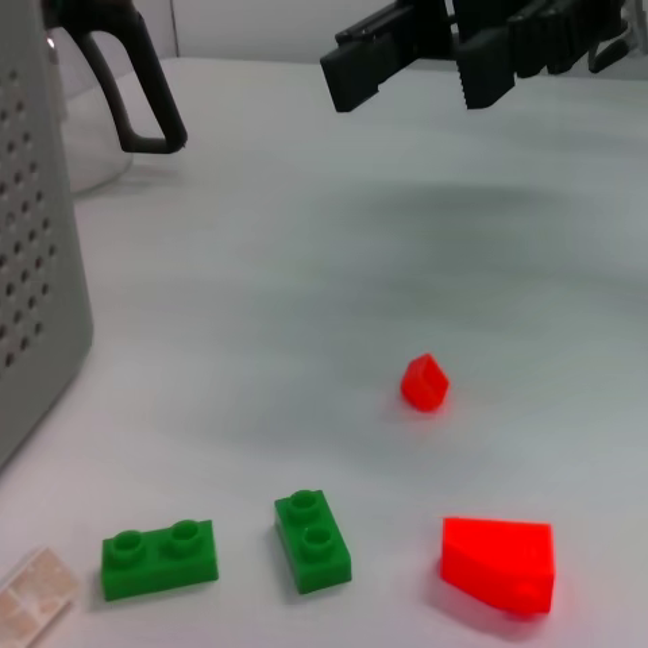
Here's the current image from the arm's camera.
[request] Can I get the width of the red cube (cm)?
[reply] about 1.9 centimetres
[request] Can I get the width of the red wedge (cm)?
[reply] about 2.4 centimetres
[request] Can u tell how long the red wedge is
I need it in cm.
[reply] about 3.4 centimetres
[request] From where this photo was taken, how far away is the red wedge (cm)?
[reply] about 22.6 centimetres
[request] Find the distance between the red cube and the camera. I need it in cm.
[reply] about 30.9 centimetres
